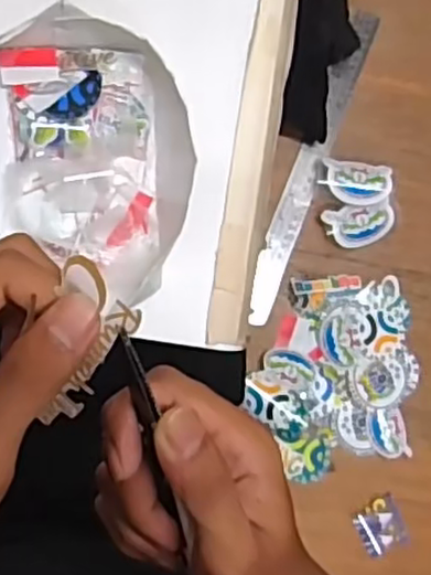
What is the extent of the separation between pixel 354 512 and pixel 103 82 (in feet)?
1.537

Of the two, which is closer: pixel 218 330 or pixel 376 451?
pixel 218 330

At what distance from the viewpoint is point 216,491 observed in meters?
0.277

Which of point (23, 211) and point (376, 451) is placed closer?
point (23, 211)

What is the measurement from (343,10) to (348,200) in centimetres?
17.9

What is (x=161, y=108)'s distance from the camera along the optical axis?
53.3 centimetres

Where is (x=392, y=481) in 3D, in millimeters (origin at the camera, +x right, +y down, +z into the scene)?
(168, 185, 746)

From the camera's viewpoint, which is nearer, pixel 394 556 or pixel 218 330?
pixel 218 330

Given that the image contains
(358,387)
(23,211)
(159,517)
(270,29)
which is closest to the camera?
(159,517)

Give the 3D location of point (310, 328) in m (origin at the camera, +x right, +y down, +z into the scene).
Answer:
(0.089, 0.038, 0.729)

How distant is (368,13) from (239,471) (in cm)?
57.6

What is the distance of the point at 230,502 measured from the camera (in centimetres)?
28.1

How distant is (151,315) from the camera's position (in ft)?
1.734

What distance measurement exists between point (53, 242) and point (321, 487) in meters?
0.381

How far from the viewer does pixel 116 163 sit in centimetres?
52.0

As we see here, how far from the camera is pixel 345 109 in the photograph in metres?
0.746

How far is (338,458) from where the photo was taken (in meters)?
0.735

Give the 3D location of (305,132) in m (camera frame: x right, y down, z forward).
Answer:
(0.086, -0.148, 0.731)

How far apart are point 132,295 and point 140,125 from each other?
12.0cm

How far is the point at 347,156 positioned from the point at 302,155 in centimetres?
4.8

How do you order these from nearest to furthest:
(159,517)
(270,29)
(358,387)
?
(159,517) < (270,29) < (358,387)

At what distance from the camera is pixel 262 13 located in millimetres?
554

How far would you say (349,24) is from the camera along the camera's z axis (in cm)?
72.5
